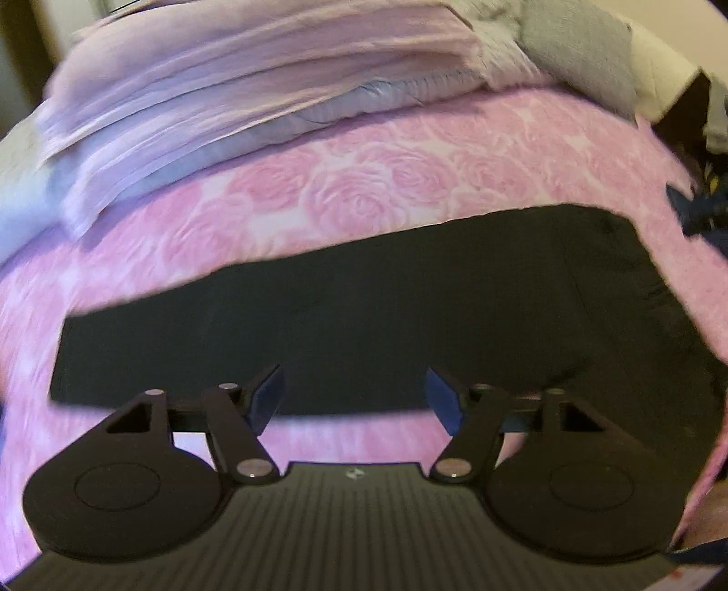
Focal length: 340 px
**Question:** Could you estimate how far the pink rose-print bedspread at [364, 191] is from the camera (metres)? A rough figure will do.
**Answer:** 0.44

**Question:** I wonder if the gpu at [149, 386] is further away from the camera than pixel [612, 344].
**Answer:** Can't see any gpu.

